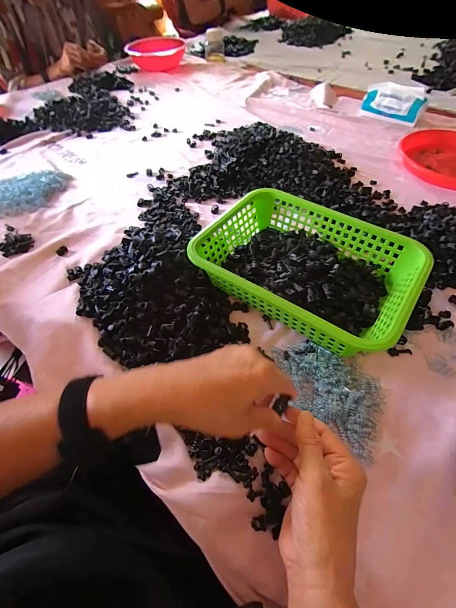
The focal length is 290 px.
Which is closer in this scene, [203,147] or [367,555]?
[367,555]

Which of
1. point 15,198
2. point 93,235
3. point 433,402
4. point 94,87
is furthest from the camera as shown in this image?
point 94,87

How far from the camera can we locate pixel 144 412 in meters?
0.217

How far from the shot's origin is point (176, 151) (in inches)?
29.76

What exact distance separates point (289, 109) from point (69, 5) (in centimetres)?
98.1

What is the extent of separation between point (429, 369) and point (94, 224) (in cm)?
61.5

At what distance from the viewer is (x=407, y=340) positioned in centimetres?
40.5

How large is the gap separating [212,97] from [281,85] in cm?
25.9

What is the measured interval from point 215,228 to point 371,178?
1.431 ft

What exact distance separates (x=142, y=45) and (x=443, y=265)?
1.362 metres

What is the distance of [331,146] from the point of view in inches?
29.63

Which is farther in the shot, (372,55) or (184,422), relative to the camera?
(372,55)

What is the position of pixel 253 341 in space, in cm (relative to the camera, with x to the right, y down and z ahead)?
(3.7, 5.4, 41.4)

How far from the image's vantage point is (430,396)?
14.07 inches

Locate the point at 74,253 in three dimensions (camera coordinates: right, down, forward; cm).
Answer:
(-28.2, -9.3, 52.9)

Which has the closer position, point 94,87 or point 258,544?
point 258,544

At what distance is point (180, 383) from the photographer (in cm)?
22.4

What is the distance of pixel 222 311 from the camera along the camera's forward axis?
43.2 centimetres

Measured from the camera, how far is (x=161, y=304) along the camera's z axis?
0.414m

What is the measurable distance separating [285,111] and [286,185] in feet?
1.476

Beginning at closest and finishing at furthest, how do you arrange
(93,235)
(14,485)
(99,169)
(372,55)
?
(14,485), (93,235), (99,169), (372,55)

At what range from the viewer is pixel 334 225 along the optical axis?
0.465 meters

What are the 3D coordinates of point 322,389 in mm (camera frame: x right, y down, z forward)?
(116, 105, 356)
